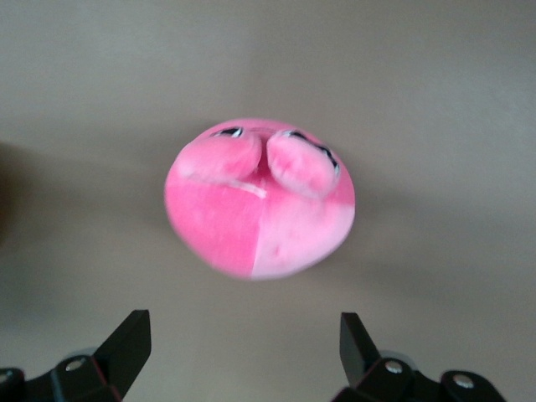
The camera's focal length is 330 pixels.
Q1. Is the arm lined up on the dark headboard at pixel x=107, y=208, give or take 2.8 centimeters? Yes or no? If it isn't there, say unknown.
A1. unknown

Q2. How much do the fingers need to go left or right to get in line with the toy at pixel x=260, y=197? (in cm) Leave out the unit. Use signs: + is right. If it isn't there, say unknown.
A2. 0.5

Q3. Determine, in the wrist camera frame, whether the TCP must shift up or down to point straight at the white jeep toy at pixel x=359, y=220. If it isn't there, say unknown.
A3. unknown

